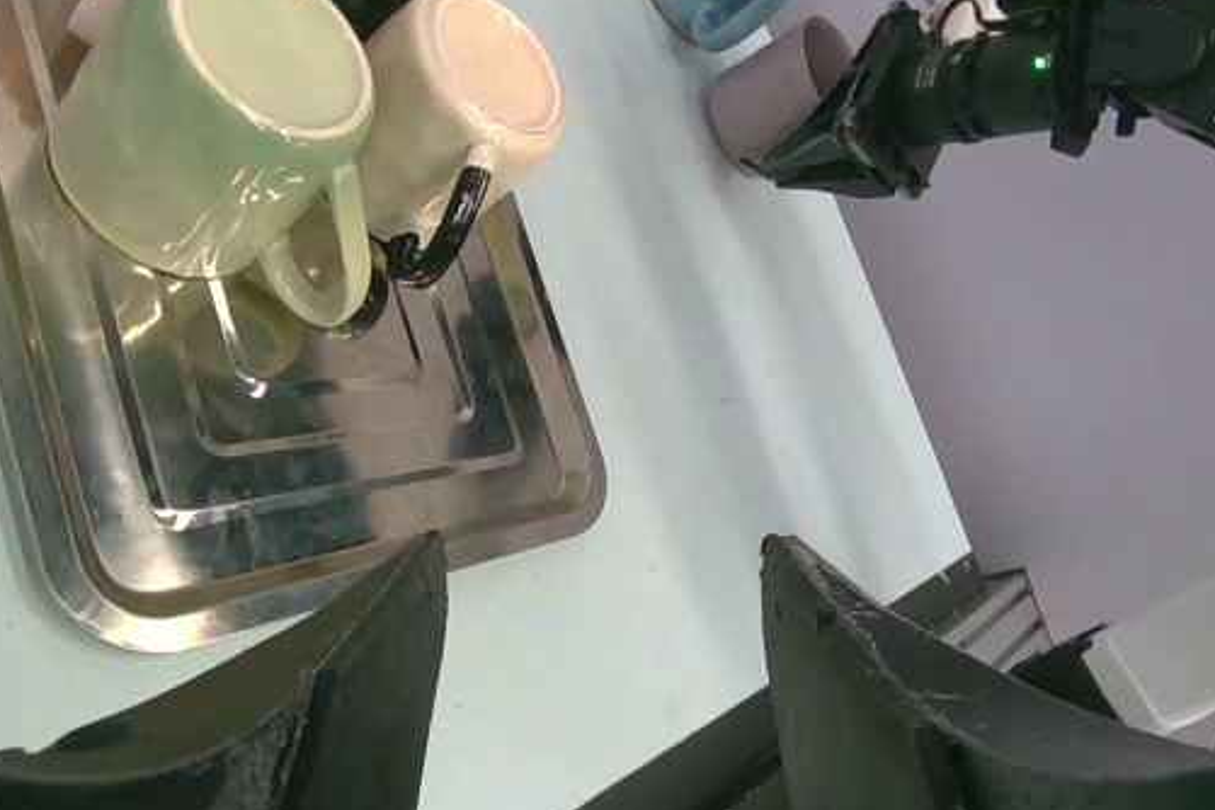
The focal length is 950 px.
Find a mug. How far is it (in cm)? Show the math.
Pixel: (219, 110)
Edge pixels: (83, 68), (353, 162)
Span in the image = √((353 − 83)² + (162 − 68)²) = 286 px
Physical span ≈ 9.0 cm
Distance = focal length × physical span ÷ span in the image = 950 × 9.0 ÷ 286 = 29.9 cm
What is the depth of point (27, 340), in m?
0.307
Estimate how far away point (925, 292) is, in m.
0.847
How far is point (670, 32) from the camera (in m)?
0.695
